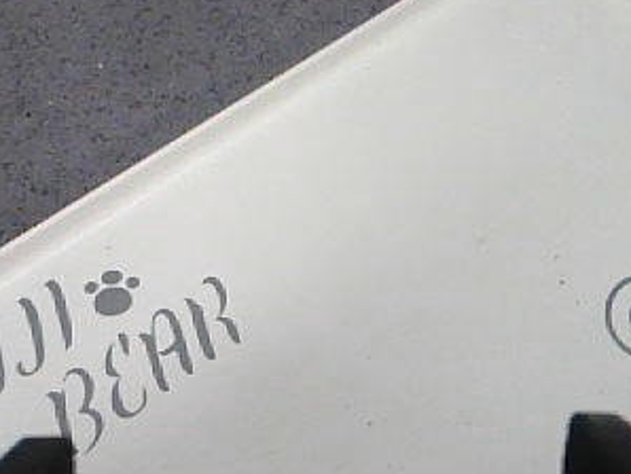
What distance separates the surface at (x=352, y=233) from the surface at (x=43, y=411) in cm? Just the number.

13.9

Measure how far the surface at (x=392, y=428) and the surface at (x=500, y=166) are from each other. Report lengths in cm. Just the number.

12.2

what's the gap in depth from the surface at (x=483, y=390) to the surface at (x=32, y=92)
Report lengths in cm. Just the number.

6.2

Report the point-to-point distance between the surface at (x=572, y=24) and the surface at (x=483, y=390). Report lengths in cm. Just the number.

17.6

